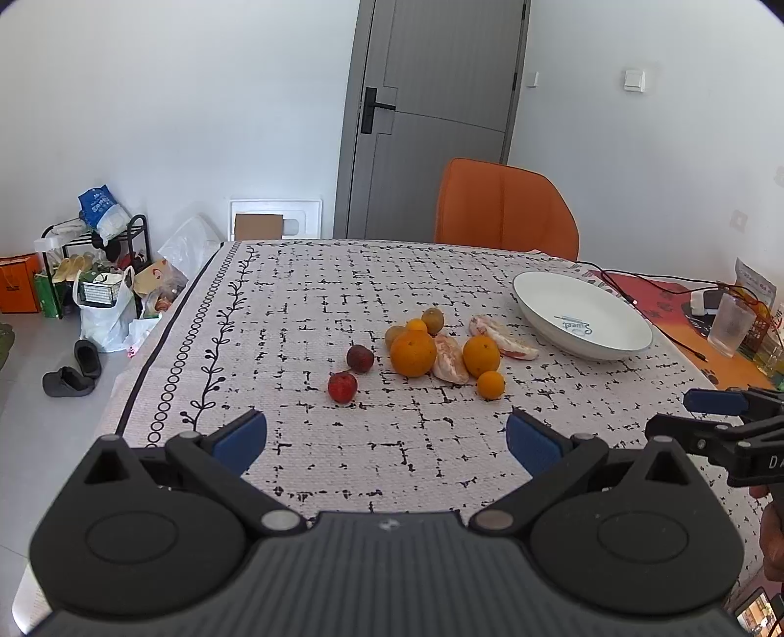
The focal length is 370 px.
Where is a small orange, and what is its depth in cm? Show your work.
Location: (480, 350)
Edge pixels: (472, 336), (487, 370)
Apparent size = √((487 - 472)² + (370 - 336)²) = 37 px
Real size ≈ 3.4 cm
Distance from the camera = focal length · real size / apparent size = 370 · 3.4 / 37 = 34.0 cm
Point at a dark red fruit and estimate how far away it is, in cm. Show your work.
Location: (341, 385)
Edge pixels: (342, 372), (342, 404)
Apparent size = 404 - 372 = 32 px
Real size ≈ 2.5 cm
Distance from the camera = focal length · real size / apparent size = 370 · 2.5 / 32 = 28.9 cm
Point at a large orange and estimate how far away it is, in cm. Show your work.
Location: (412, 352)
Edge pixels: (413, 330), (413, 377)
Apparent size = 377 - 330 = 47 px
Real size ≈ 4.1 cm
Distance from the camera = focal length · real size / apparent size = 370 · 4.1 / 47 = 32.3 cm
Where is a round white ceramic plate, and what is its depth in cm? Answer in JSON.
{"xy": [573, 312], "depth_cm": 47.4}
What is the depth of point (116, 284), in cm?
125.6
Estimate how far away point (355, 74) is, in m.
1.411
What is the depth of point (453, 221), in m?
0.839
